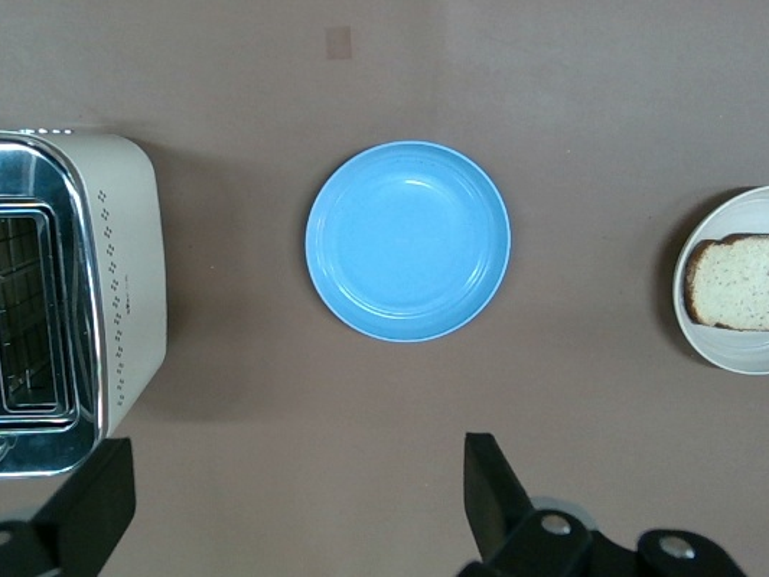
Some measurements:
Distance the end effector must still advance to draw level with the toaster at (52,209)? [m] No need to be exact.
around 0.21 m
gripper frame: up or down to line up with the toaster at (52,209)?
up
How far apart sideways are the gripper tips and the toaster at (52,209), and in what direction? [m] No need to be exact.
0.18 m to the left
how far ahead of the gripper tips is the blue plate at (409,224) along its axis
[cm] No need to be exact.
around 39 cm
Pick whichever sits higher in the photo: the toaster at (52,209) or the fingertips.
the toaster at (52,209)
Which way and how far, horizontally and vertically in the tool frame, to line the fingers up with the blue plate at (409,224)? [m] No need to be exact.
0.08 m to the right, then 0.04 m up
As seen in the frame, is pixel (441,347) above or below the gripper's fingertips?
above
